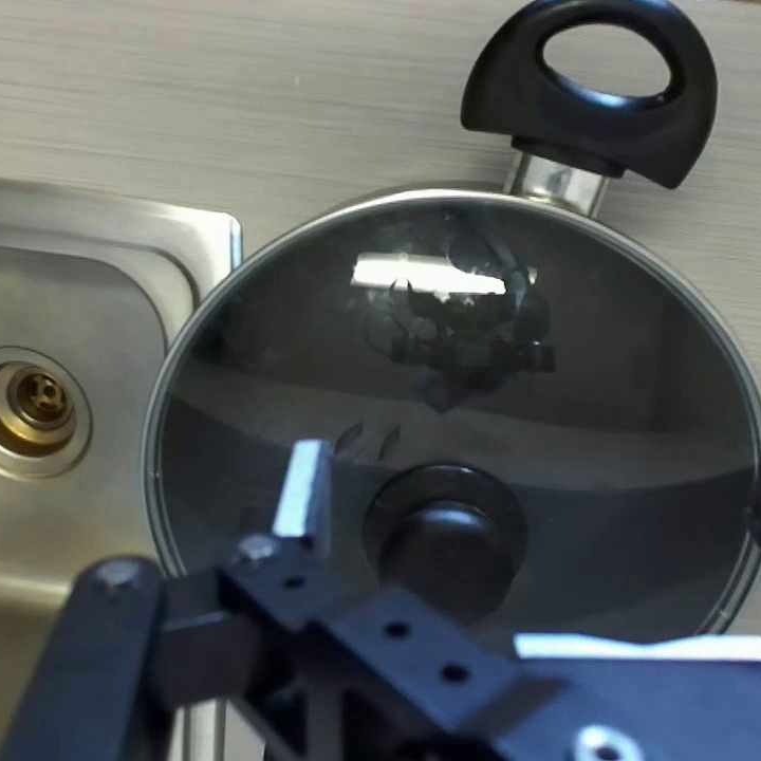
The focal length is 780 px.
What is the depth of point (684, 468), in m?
0.30
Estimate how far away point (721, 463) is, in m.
0.29
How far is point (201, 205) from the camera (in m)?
0.41
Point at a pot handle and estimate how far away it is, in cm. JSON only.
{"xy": [606, 133], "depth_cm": 26.8}
